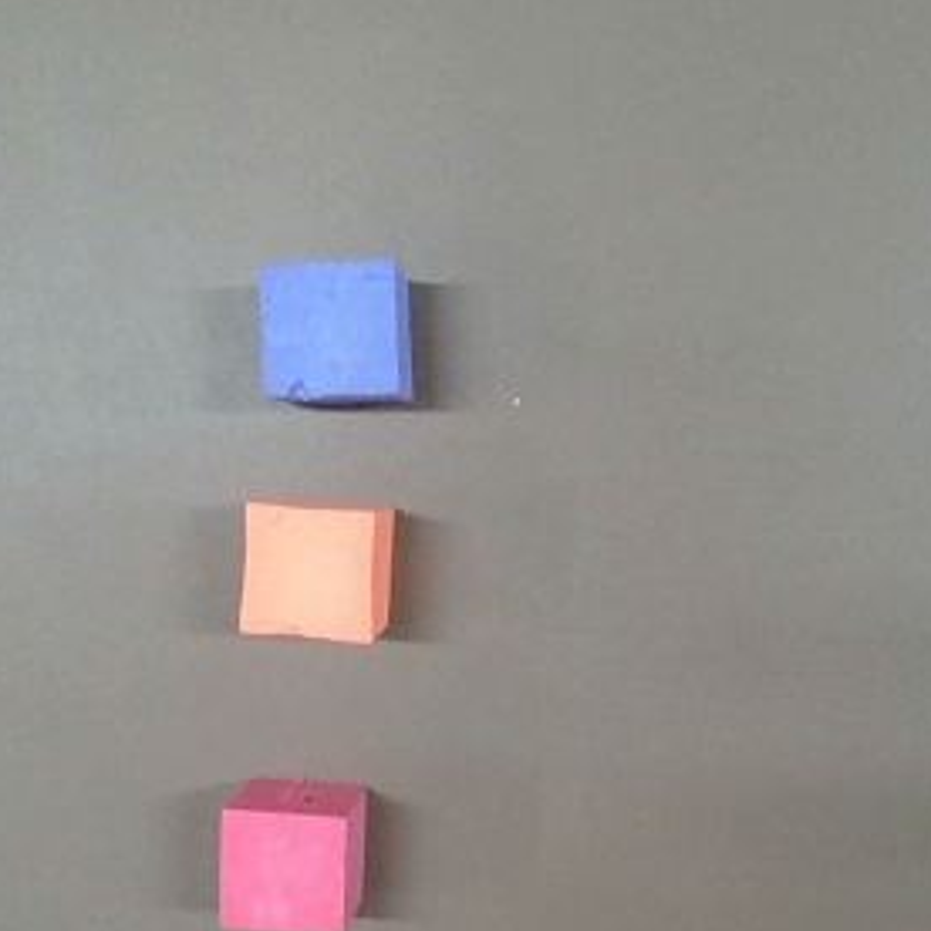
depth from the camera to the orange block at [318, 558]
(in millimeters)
Approximately 593 mm
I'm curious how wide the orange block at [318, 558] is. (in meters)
Approximately 0.066 m
